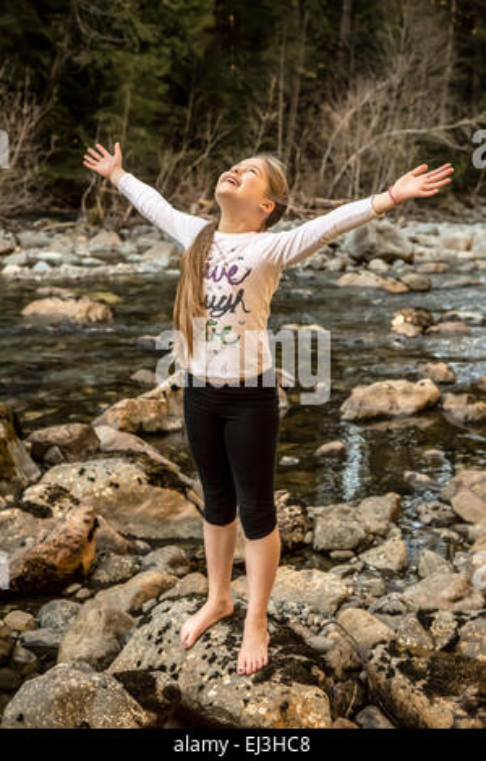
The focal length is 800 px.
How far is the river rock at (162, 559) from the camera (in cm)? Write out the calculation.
Edges: (141, 559), (190, 569)
Actual size ≈ 24.0 cm
Apparent size = √((190 - 141)² + (569 - 559)²) = 50 px
Depth = focal length × actual size / apparent size = 800 × 24.0 / 50 = 384.0 cm
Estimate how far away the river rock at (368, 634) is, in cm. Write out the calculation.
Edges: (341, 609), (387, 642)
Actual size ≈ 21.6 cm
Apparent size = √((387 - 341)² + (642 - 609)²) = 57 px
Depth = focal length × actual size / apparent size = 800 × 21.6 / 57 = 303.2 cm
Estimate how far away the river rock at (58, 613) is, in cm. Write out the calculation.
Edges: (37, 613), (77, 613)
Actual size ≈ 16.5 cm
Apparent size = 77 - 37 = 40 px
Depth = focal length × actual size / apparent size = 800 × 16.5 / 40 = 330.0 cm
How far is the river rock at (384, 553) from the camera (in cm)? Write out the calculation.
Edges: (359, 557), (407, 556)
Actual size ≈ 23.5 cm
Apparent size = √((407 - 359)² + (557 - 556)²) = 48 px
Depth = focal length × actual size / apparent size = 800 × 23.5 / 48 = 391.7 cm
